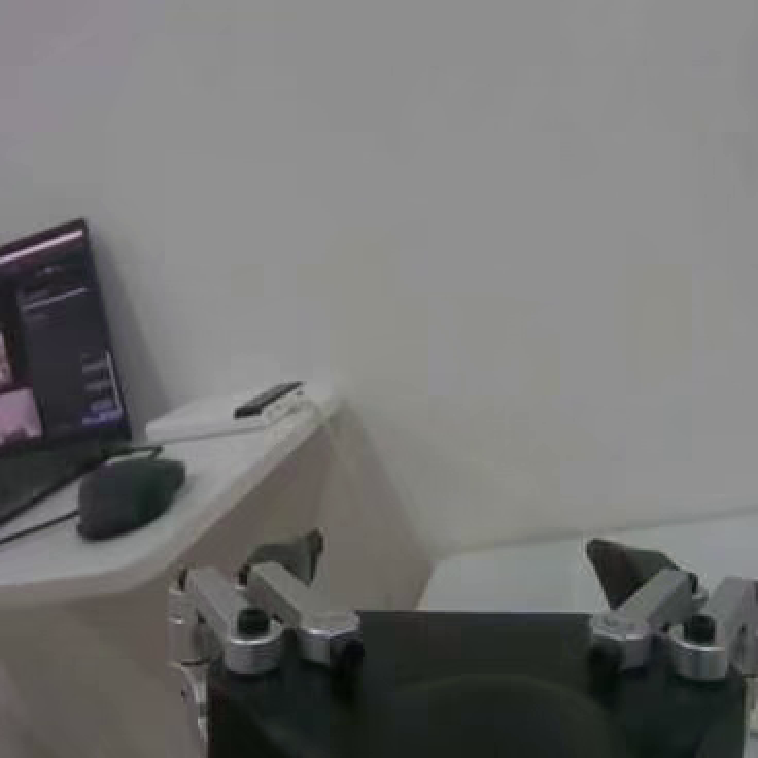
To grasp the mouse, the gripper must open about 63 millimetres.
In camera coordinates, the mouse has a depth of 481 millimetres.
